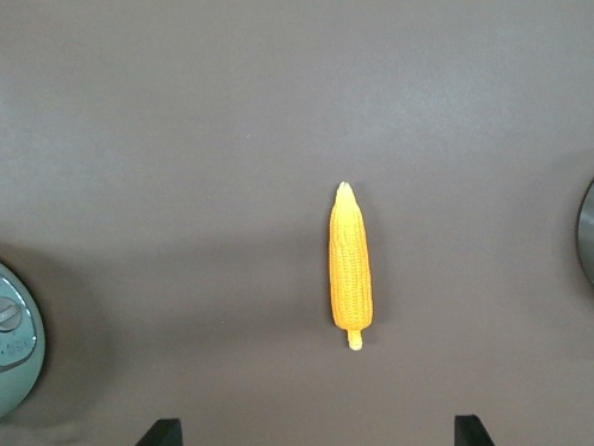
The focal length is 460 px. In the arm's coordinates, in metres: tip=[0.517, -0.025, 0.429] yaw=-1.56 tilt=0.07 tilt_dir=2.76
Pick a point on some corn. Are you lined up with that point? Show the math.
Corn: pixel (350, 266)
Spot straight below the gripper: (346, 245)
Offset right in the picture ≈ 0.004 m
Offset up in the picture ≈ -0.023 m
Picture right, in the arm's axes = (cos(yaw), sin(yaw)) = (cos(-1.56), sin(-1.56)) = (0.011, -1.000)
Picture up, in the arm's axes = (-sin(yaw), cos(yaw)) = (1.000, 0.011)
Move = offset right * picture right + offset up * picture up = 0.004 * (0.011, -1.000) + (-0.023) * (1.000, 0.011) = (-0.023, -0.004) m
New position = tip + move = (0.517, -0.025) + (-0.023, -0.004) = (0.494, -0.029) m
Distance to move = sqrt((-0.023)^2 + (-0.004)^2) = 0.023 m
Lined up (within 0.02 m)? 0.023 >= 0.02, so no
